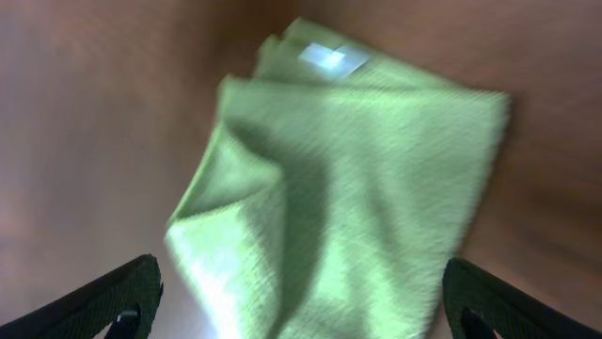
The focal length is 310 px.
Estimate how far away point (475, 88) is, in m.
0.158
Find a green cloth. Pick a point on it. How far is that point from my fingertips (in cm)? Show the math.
Where the fingertips would meet: pixel (297, 280), depth: about 9.5 cm
Green cloth: pixel (321, 219), depth: about 17.4 cm
Ahead = object depth - fingertip depth = 17.4 - 9.5 = 7.9 cm
Right of the fingertips: about 1.3 cm
Down from the fingertips: about -0.5 cm
Total distance = sqrt(ahead^2 + right^2 + down^2) = sqrt(7.9^2 + 1.3^2 + (-0.5)^2) = 8.0 cm
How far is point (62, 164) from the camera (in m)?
0.291
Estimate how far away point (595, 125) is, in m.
0.137
